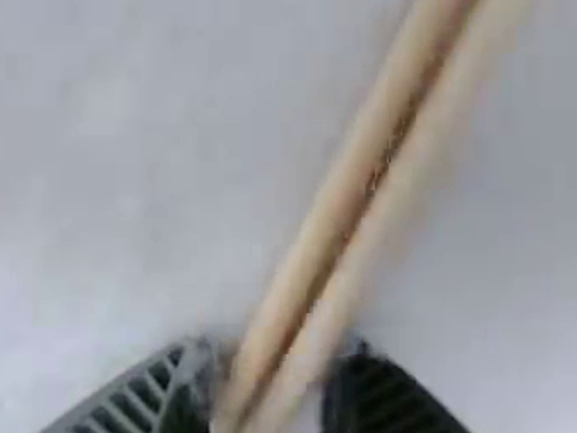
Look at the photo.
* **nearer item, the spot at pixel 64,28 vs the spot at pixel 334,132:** spot at pixel 64,28
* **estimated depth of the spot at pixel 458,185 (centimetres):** 13.8
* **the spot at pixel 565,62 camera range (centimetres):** 11.7
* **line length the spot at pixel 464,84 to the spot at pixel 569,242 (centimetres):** 3.1
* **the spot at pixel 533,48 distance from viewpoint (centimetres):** 11.8
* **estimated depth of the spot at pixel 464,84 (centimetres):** 13.1
